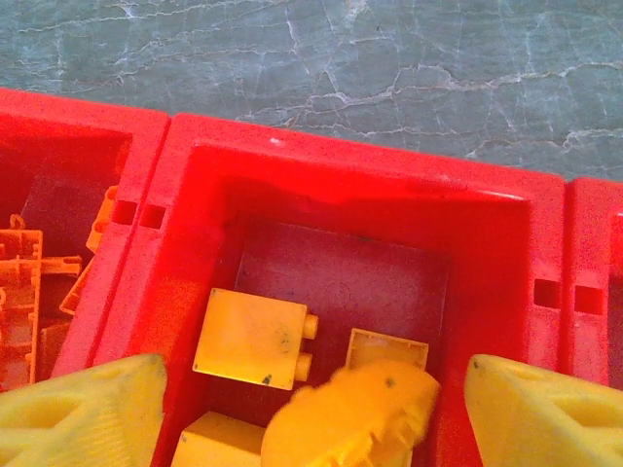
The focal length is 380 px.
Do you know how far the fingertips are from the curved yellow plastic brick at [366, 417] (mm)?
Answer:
about 44mm
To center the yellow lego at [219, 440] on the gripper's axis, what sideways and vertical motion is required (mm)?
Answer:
left 35mm, down 56mm
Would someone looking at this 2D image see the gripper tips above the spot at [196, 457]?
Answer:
yes
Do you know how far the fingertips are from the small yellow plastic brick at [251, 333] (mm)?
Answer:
about 56mm
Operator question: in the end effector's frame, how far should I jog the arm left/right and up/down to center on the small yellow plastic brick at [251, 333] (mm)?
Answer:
left 24mm, down 25mm
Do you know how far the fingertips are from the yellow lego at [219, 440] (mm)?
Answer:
about 69mm
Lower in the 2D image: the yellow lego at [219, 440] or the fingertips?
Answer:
the yellow lego at [219, 440]
